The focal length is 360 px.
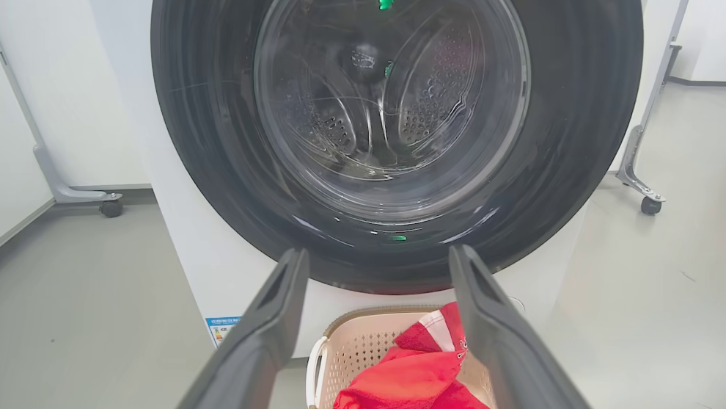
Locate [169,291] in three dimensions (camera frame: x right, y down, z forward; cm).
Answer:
(-41.3, 18.7, 78.4)

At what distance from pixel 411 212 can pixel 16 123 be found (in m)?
1.006

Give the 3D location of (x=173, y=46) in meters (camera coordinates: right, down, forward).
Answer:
(-0.171, -0.143, 0.323)

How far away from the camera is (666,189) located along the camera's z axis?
45.72 inches

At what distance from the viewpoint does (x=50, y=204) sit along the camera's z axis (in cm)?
98.0

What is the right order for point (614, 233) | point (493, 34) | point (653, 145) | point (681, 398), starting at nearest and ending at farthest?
point (493, 34), point (681, 398), point (614, 233), point (653, 145)

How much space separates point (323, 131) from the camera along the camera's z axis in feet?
1.499

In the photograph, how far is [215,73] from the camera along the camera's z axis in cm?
36.0

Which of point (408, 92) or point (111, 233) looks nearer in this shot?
point (408, 92)

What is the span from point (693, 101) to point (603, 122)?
280.1cm

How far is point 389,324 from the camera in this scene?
21.56 inches

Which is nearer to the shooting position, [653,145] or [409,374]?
[409,374]

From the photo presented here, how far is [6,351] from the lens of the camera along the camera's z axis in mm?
656

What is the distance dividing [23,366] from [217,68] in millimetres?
670

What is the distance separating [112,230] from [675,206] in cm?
164.7

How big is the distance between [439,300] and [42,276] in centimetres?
89.9

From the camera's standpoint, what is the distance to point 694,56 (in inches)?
101.72

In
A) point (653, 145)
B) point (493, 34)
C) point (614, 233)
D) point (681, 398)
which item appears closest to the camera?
point (493, 34)

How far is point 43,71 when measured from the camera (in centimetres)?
84.5

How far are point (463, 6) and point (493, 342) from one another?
0.383m

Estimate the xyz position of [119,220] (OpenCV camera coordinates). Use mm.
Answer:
(-694, 47, 1040)

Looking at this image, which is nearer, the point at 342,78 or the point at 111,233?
the point at 342,78

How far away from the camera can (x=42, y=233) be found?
98.4 cm
